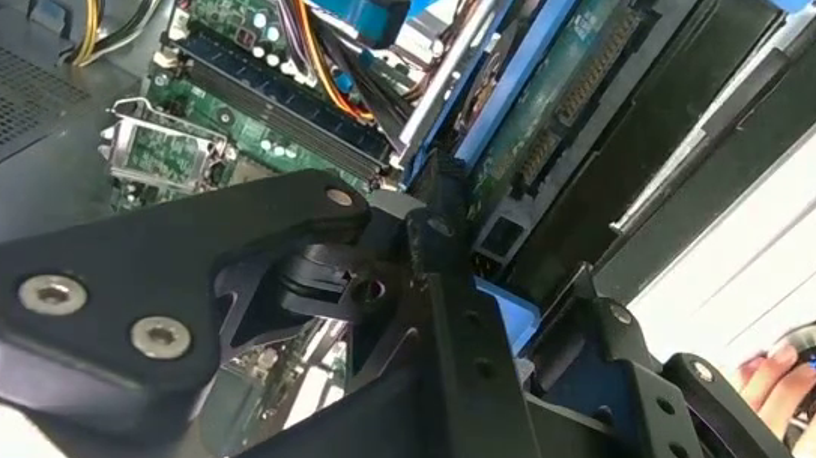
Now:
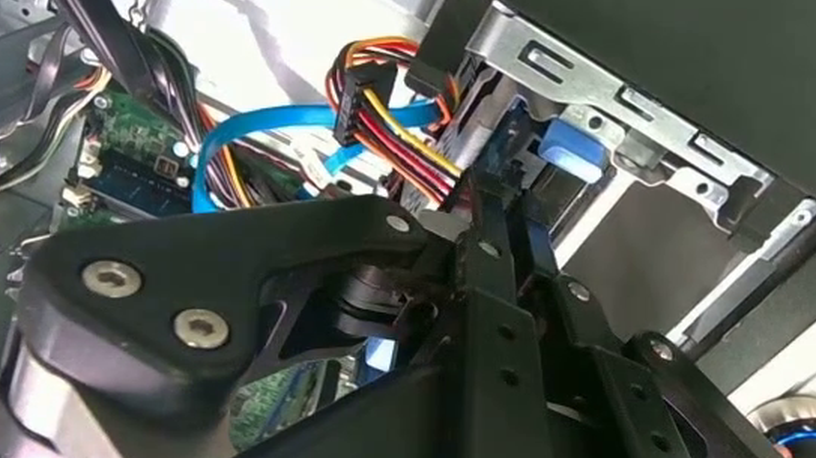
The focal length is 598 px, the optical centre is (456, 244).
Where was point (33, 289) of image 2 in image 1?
on the gripper
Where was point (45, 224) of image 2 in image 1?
[134, 94]
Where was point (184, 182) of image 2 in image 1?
[259, 52]
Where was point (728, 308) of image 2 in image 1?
[743, 101]
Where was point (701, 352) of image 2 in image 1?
[716, 145]
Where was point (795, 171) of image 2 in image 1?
out of view
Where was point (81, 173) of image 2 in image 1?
[172, 36]
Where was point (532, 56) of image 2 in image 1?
out of view
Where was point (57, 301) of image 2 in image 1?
on the gripper
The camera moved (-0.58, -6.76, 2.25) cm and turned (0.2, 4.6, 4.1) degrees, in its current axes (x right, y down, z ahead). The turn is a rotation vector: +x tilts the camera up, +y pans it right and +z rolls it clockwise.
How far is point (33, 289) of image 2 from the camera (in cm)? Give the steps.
Same point in image 1: it moves with the camera, so can't triangulate
Estimated depth ≈ 6.8 cm
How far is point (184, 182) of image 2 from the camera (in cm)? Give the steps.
Same point in image 1: (259, 52)
Lens distortion: small
Without the rotation = (259, 52) rotated by (-0.2, -4.6, -4.1) degrees = (191, 65)
Parallax in y = 65 - 182 = -117 px
Pixels from centre = 65 - 244 = -179 px
Depth = (focal length · move down - pixels from centre · move ahead) / parallax = (598 · (-6.76) - (-179) · 2.25) / (-117) = (-4042.48 - (-402.75)) / (-117) = -3639.73 / (-117) = 31.1 cm
